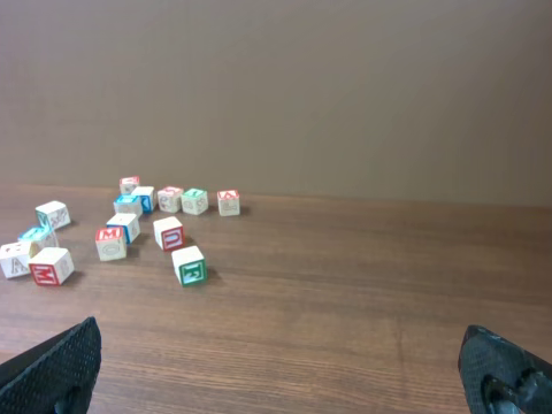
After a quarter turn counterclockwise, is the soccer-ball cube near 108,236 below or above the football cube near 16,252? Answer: above
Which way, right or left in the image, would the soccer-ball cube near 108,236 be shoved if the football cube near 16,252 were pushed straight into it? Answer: right
